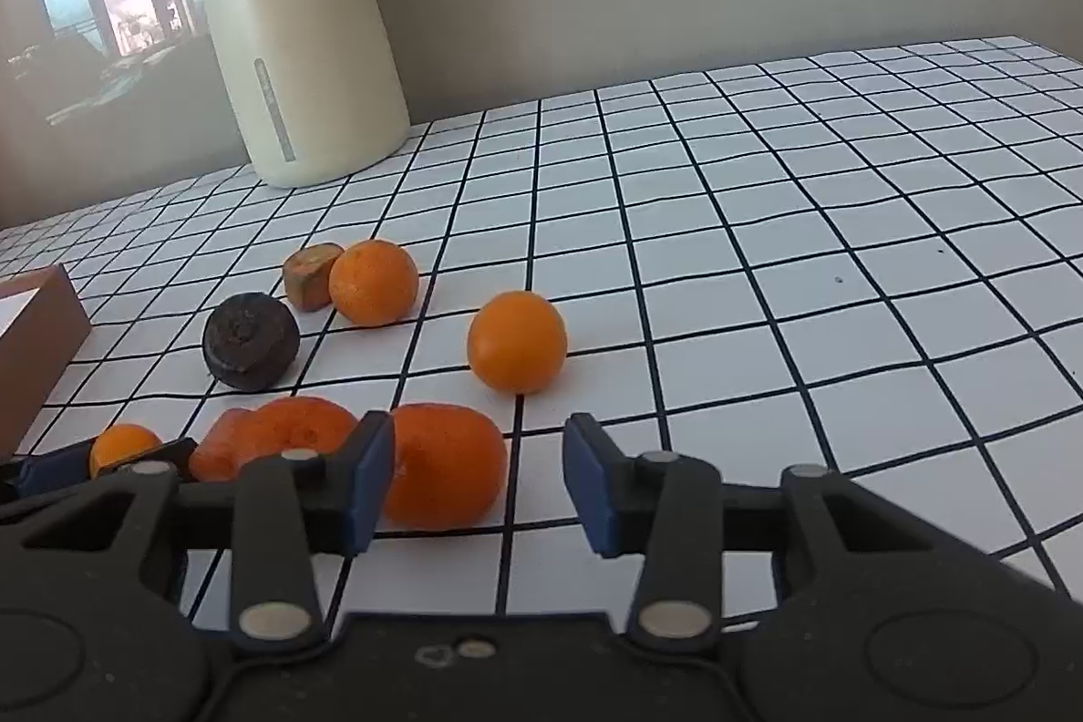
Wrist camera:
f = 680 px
Would a gripper starting at the right edge of the image have less or more risk of hitting the fruit seen at <375, 278> than one at the left edge?
Options: more | less

less

Hit the fruit seen at <375, 278> sideways toward the farthest side edge of the frame. Which way is that, right or left?
Options: right | left

right

